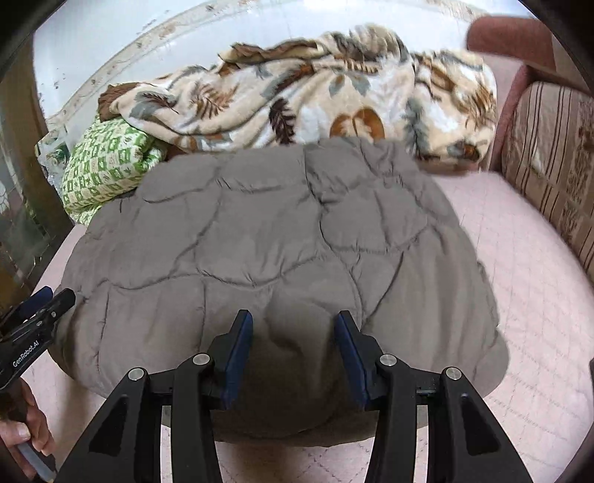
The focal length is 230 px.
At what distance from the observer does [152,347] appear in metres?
0.115

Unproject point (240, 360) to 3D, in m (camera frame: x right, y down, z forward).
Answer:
(-0.022, 0.043, 0.085)

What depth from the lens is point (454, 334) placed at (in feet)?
0.305

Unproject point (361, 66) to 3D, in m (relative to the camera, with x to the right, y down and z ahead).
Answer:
(0.159, -0.445, 0.380)

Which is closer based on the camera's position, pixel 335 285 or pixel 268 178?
pixel 335 285

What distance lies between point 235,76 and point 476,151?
0.552m

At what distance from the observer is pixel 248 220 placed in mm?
175

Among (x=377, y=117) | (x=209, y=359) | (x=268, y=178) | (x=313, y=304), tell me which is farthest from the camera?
(x=377, y=117)

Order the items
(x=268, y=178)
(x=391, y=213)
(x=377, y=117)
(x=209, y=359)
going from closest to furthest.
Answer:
(x=209, y=359), (x=391, y=213), (x=268, y=178), (x=377, y=117)

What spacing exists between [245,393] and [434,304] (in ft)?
0.378

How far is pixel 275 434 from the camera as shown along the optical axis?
3.73 inches

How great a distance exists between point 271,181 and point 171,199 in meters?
0.098

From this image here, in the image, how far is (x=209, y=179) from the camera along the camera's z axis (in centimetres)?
20.7

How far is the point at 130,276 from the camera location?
14.6 centimetres

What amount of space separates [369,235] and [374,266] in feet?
0.085

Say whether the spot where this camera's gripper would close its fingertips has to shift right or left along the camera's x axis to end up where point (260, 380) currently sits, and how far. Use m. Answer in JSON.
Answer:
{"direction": "left", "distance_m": 0.018}

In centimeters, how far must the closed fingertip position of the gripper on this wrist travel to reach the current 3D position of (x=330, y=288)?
2.8

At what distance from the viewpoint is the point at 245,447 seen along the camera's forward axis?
115 millimetres

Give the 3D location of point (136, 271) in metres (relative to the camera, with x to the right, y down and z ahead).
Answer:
(-0.123, 0.011, 0.148)

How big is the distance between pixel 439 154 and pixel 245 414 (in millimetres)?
478

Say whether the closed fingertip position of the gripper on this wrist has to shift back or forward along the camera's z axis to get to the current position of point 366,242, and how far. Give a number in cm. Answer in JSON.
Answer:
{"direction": "forward", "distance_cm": 2.2}

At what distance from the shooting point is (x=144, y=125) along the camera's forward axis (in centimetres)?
36.5

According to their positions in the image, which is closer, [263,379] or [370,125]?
[263,379]

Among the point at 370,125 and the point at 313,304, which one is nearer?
the point at 313,304

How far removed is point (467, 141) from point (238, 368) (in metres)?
0.513

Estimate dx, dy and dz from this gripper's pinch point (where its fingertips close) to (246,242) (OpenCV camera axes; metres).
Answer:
(-0.035, -0.047, 0.032)

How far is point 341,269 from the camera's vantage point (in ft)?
0.467
